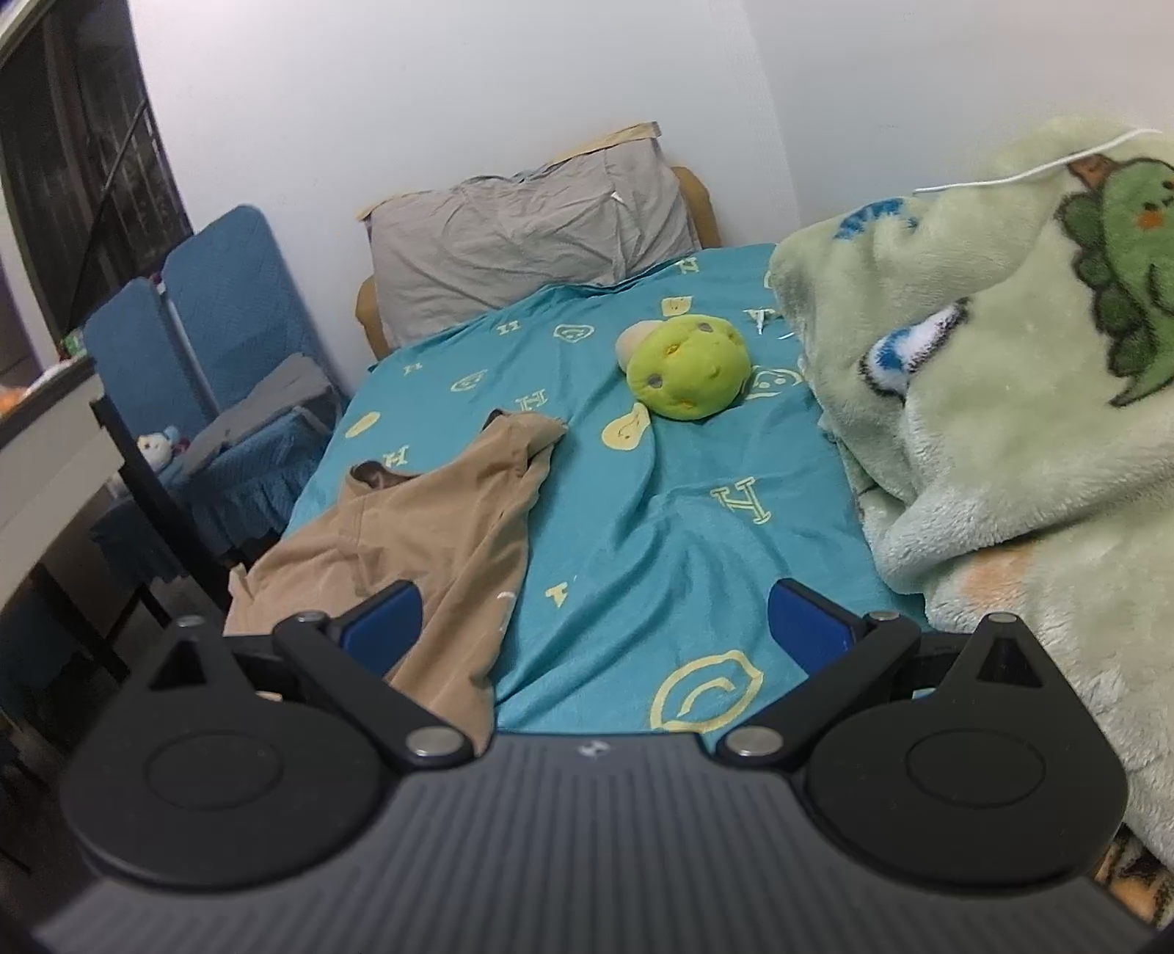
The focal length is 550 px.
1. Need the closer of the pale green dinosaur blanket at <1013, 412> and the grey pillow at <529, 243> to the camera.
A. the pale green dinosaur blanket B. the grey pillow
A. the pale green dinosaur blanket
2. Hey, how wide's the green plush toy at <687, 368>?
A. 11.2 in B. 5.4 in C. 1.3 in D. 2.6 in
B. 5.4 in
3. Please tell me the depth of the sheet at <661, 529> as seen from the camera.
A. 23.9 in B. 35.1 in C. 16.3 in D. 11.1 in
C. 16.3 in
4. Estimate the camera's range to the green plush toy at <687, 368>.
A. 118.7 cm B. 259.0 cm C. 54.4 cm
C. 54.4 cm
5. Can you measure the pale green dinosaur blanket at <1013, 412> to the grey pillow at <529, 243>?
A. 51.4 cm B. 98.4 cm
B. 98.4 cm
